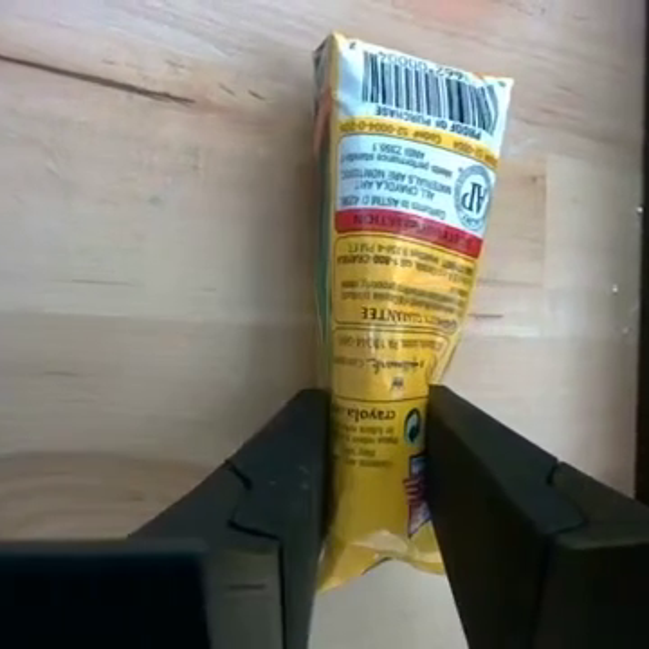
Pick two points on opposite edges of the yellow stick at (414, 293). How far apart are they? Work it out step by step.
Real span ≈ 8.4 cm
Edge pixels: (413, 58), (417, 568)
Span in pixels = √((417 − 413)² + (568 − 58)²) = 510 px
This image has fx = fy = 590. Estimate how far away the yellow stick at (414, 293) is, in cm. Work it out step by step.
Depth = focal length × real span ÷ span in pixels = 590 × 8.4 ÷ 510 = 9.7 cm
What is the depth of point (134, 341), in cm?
9.9
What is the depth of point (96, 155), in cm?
9.6
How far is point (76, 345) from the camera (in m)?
0.095
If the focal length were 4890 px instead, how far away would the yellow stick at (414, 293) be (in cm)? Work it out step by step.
Depth = focal length × real span ÷ span in pixels = 4890 × 8.4 ÷ 510 = 80.5 cm
